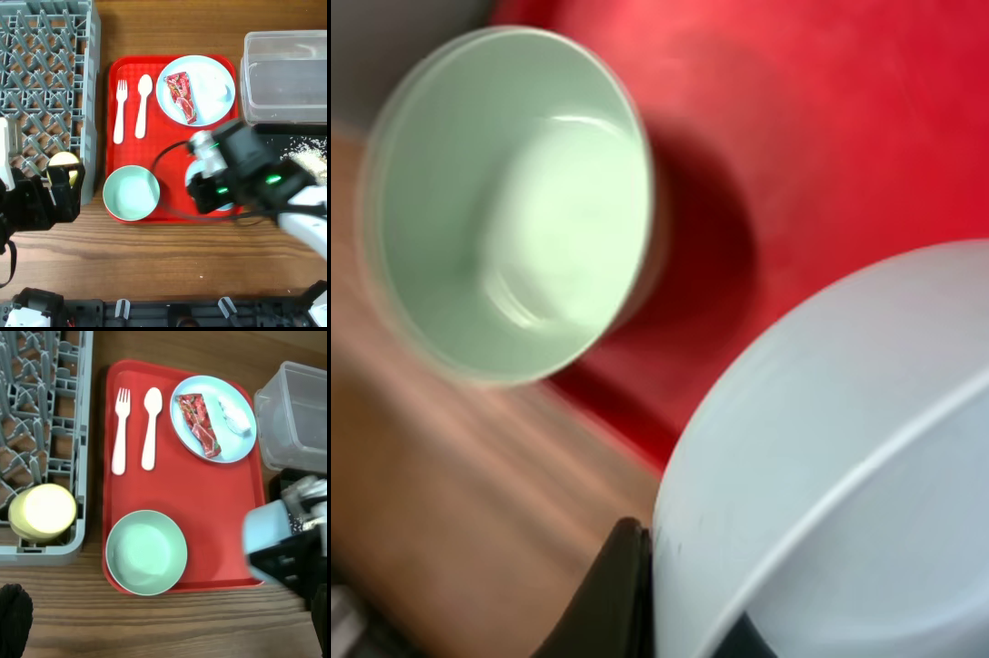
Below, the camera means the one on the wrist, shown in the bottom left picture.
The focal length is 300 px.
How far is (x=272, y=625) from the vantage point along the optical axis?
0.501 m

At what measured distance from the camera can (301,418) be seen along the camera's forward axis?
661 mm

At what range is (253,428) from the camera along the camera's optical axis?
581 millimetres

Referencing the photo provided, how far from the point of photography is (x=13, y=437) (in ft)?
1.438

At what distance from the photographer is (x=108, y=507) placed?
1.515ft

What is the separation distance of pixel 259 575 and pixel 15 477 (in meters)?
0.364

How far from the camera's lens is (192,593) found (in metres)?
0.471

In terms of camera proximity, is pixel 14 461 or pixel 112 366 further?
pixel 112 366

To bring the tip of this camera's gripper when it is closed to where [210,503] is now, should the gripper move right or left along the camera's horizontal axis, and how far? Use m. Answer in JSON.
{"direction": "right", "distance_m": 0.084}

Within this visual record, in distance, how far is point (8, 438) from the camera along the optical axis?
0.434 metres

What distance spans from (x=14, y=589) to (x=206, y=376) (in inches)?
22.03

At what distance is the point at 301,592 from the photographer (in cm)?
31.7

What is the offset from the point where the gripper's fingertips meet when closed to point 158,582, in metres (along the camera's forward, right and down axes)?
(0.338, -0.009, 0.096)

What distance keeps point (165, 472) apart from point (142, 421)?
0.335ft

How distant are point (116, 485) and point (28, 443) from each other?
5.74 inches

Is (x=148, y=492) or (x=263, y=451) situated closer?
(x=148, y=492)

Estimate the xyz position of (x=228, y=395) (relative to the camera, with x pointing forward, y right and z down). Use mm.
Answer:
(584, 130, -199)

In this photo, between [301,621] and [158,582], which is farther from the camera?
[301,621]

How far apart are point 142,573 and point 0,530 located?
0.686 ft

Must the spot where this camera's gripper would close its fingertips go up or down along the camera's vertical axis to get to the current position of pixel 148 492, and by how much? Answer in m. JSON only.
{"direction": "up", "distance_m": 0.038}

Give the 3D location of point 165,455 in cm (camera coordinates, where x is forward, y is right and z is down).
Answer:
(52.2, 0.4, -6.8)

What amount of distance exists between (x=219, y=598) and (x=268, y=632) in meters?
0.108

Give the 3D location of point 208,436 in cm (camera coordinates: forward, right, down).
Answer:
(54.3, 8.3, -10.8)

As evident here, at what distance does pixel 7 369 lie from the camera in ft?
1.407

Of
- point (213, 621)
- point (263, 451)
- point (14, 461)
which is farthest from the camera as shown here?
point (263, 451)

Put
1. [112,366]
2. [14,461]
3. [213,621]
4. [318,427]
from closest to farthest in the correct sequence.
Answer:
[14,461] → [213,621] → [112,366] → [318,427]

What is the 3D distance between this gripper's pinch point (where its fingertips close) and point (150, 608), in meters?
0.376
